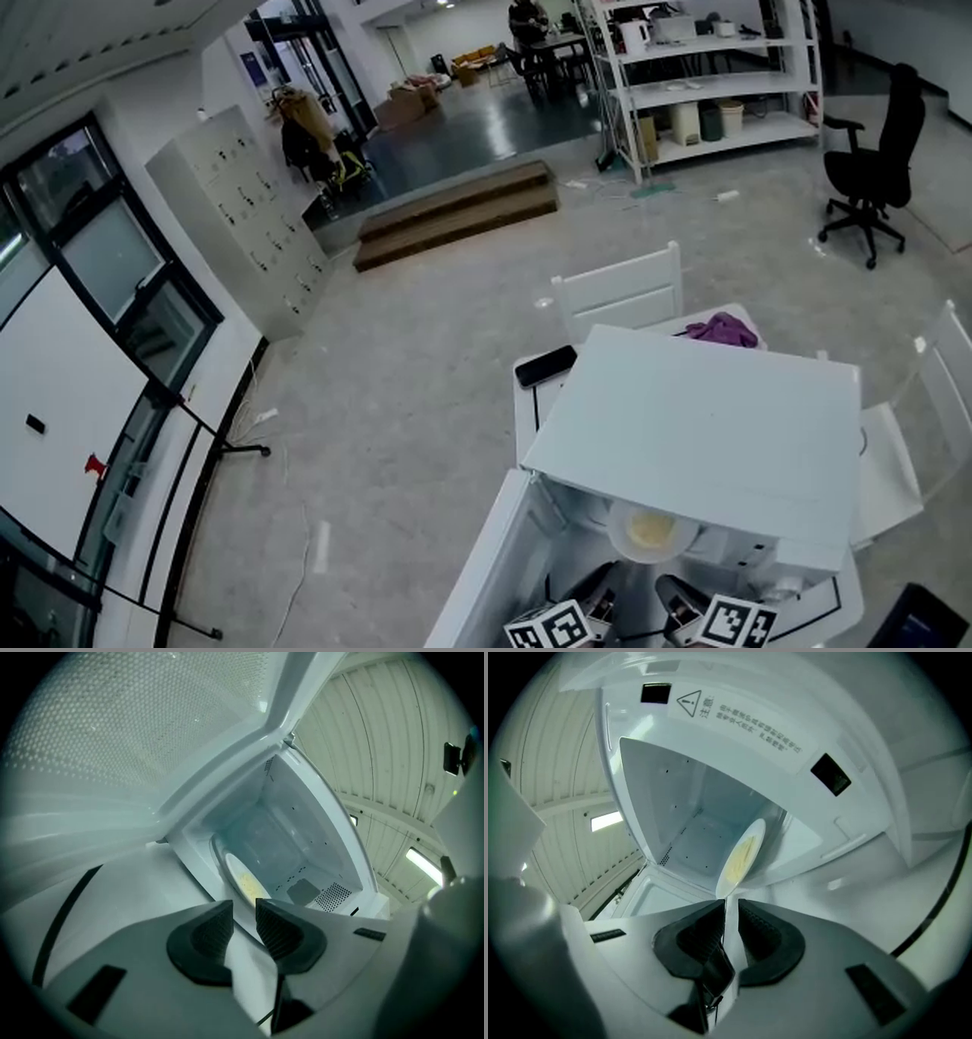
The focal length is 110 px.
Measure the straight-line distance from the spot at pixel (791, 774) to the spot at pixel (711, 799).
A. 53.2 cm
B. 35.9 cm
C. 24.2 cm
B
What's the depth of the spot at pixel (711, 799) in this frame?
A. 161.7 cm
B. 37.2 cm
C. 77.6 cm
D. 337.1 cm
B
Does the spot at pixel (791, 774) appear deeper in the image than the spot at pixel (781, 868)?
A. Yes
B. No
B
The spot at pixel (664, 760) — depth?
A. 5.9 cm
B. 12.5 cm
B
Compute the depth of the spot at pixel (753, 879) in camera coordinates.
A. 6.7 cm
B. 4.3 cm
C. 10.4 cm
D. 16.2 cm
D
